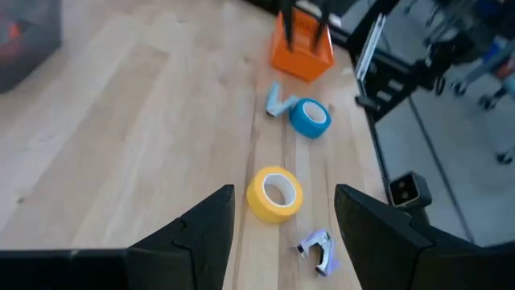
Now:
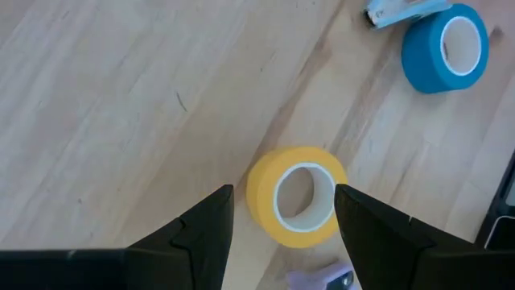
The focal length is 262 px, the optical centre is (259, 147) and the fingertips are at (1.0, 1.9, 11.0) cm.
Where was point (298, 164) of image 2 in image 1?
[269, 174]
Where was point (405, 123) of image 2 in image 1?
[312, 153]
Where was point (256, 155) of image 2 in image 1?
[245, 183]
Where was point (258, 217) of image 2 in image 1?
[259, 203]
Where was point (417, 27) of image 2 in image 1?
[293, 112]
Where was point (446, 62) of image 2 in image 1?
[312, 119]
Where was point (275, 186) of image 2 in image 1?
[262, 185]
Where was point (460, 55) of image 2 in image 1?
[317, 116]
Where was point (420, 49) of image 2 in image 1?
[299, 119]
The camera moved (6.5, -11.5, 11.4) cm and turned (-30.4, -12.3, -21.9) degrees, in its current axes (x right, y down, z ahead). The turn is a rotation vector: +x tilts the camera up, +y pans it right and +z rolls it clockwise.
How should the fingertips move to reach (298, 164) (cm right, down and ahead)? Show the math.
Match in image 1: (269, 174)
Lens distortion: small
Corrected for the turn = (269, 174) rotated by (30.4, 12.3, 21.9) degrees = (347, 44)
Parallax in y = 44 - 164 = -120 px
Pixels from centre = 44 - 147 = -103 px
Depth = (focal length · move down - pixels from centre · move ahead) / parallax = (262 · (-11.5) - (-103) · 11.4) / (-120) = (-3013 - (-1174.2)) / (-120) = -1838.8 / (-120) = 15.3 cm
Right of the camera = (x - centre x) · depth / focal length = (298 - 259) · 15.3 / 262 = 2.3 cm
Down from the camera = (y - centre y) · depth / focal length = (164 - 147) · 15.3 / 262 = 1.0 cm
From the fingertips = (right, down, depth) - fingertips = (2.3, 1.0, 15.3) - (1.0, 1.9, 11.0) = (1.3, -0.9, 4.3) cm
Would closing now pinch that exact spot? no
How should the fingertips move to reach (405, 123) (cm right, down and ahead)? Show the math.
Match in image 1: (312, 153)
Lens distortion: small
Corrected for the turn = (312, 153) rotated by (30.4, 12.3, 21.9) degrees = (407, 37)
Parallax in y = 37 - 123 = -86 px
Pixels from centre = 37 - 147 = -110 px
Depth = (focal length · move down - pixels from centre · move ahead) / parallax = (262 · (-11.5) - (-110) · 11.4) / (-86) = (-3013 - (-1254)) / (-86) = -1759 / (-86) = 20.5 cm
Right of the camera ≈ 11.6 cm
Down from the camera ≈ -1.9 cm
From the fingertips = (right, down, depth) - fingertips = (11.6, -1.9, 20.5) - (1.0, 1.9, 11.0) = (10.6, -3.8, 9.5) cm
Would closing now pinch that exact spot? no
